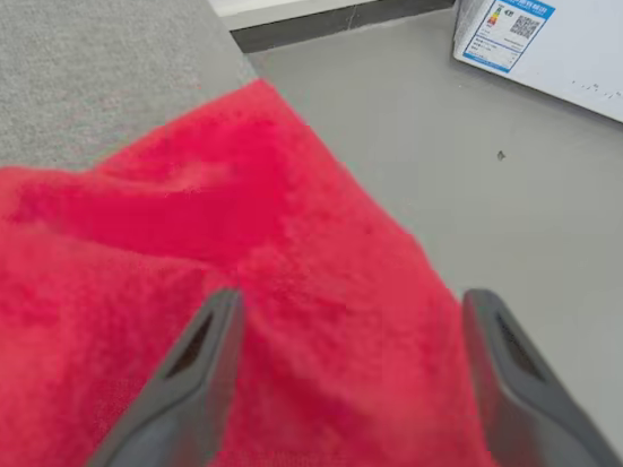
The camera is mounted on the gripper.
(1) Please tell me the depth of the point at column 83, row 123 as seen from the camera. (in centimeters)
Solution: Maybe 18.2 cm.
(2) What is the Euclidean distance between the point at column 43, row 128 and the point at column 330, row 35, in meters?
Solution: Somewhere around 0.673 m.
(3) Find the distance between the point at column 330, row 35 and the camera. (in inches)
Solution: Close to 31.3 in.
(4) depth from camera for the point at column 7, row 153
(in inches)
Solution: Depth: 6.7 in.
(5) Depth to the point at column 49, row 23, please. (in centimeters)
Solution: Depth: 20.2 cm.
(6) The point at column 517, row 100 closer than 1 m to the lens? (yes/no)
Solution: Yes.
